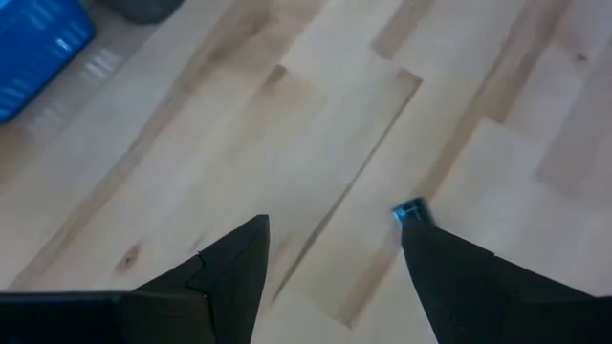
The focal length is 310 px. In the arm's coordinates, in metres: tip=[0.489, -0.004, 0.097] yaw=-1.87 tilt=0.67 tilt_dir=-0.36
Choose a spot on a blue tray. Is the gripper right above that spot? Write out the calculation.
Blue tray: at (48, 29)
Where the gripper would land: (321, 247)
Error right in the picture ≈ -0.164 m
Error up in the picture ≈ 0.125 m
Picture right, in the arm's axes = (cos(yaw), sin(yaw)) = (cos(-1.87), sin(-1.87)) = (-0.295, -0.956)
Picture up, in the arm's axes = (-sin(yaw), cos(yaw)) = (0.956, -0.295)
Move = error right × picture right + error up × picture up = -0.164 × (-0.295, -0.956) + 0.125 × (0.956, -0.295) = (0.168, 0.120) m
Goal = tip + move = (0.489, -0.004) + (0.168, 0.120) = (0.657, 0.116) m
Length of the move = √(0.168² + 0.120²) = 0.206 m
Lined up (within 0.02 m)? 0.206 ≥ 0.02, so no
